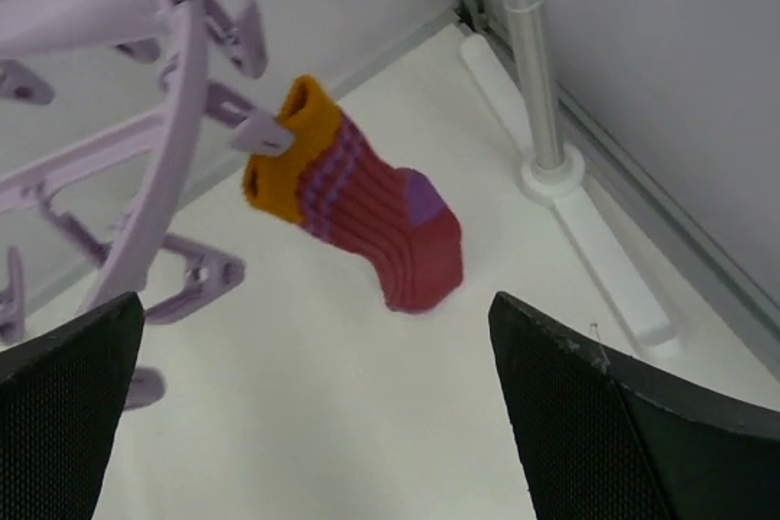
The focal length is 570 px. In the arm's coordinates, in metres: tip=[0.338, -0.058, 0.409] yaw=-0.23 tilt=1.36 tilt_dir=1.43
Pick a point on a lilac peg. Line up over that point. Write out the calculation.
Lilac peg: pixel (259, 137)
Where the gripper would land: (504, 447)
Error right in the image ≈ -0.042 m
Error up in the image ≈ 0.090 m
Image right, in the arm's axes = (cos(yaw), sin(yaw)) = (cos(-0.23), sin(-0.23)) = (0.974, -0.228)
Image up, in the arm's axes = (-sin(yaw), cos(yaw)) = (0.228, 0.974)
Move = error right × image right + error up × image up = -0.042 × (0.974, -0.228) + 0.090 × (0.228, 0.974) = (-0.020, 0.097) m
New position = tip + move = (0.338, -0.058) + (-0.020, 0.097) = (0.318, 0.039) m
Length of the move = √((-0.020)² + 0.097²) = 0.099 m
Lined up already (within 0.02 m)? 0.099 ≥ 0.02, so no
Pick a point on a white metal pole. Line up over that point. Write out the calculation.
White metal pole: pixel (523, 5)
Where the gripper would land: (504, 447)
Error right in the image ≈ 0.074 m
Error up in the image ≈ 0.209 m
Image right, in the arm's axes = (cos(yaw), sin(yaw)) = (cos(-0.23), sin(-0.23)) = (0.974, -0.228)
Image up, in the arm's axes = (-sin(yaw), cos(yaw)) = (0.228, 0.974)
Move = error right × image right + error up × image up = 0.074 × (0.974, -0.228) + 0.209 × (0.228, 0.974) = (0.120, 0.187) m
New position = tip + move = (0.338, -0.058) + (0.120, 0.187) = (0.458, 0.129) m
Length of the move = √(0.120² + 0.187²) = 0.222 m
Lined up already (within 0.02 m)? 0.222 ≥ 0.02, so no
